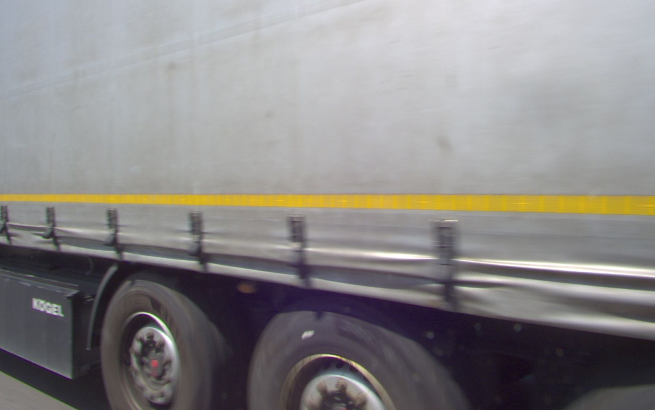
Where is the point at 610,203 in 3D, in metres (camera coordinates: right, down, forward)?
(0.83, 0.00, 1.24)

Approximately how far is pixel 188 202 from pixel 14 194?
2.17 m

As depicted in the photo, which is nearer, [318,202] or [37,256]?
[318,202]

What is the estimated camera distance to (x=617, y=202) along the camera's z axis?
1.23 metres

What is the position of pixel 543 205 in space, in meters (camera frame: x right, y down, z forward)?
(0.67, 0.00, 1.34)

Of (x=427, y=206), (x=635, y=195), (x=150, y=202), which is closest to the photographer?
(x=635, y=195)

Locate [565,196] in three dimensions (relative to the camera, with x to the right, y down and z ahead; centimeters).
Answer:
(65, -2, 116)

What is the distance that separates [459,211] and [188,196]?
136 centimetres

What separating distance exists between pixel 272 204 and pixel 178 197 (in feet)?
2.08

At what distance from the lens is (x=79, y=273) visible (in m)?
3.83

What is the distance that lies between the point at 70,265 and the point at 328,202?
3314mm

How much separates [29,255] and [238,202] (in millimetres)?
3705

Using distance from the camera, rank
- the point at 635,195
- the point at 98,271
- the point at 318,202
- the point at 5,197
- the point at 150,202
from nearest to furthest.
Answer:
the point at 635,195 < the point at 318,202 < the point at 150,202 < the point at 5,197 < the point at 98,271

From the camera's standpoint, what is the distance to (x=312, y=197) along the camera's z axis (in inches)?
69.5

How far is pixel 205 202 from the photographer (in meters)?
2.11

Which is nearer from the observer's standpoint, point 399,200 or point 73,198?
point 399,200

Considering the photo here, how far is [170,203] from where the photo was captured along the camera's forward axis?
2.27 metres

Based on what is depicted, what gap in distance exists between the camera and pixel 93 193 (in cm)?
275

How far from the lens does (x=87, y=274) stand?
12.6 feet

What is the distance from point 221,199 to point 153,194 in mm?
475

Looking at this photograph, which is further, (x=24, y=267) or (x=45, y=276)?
(x=24, y=267)

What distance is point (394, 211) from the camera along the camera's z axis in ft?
4.91

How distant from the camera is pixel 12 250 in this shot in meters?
4.84
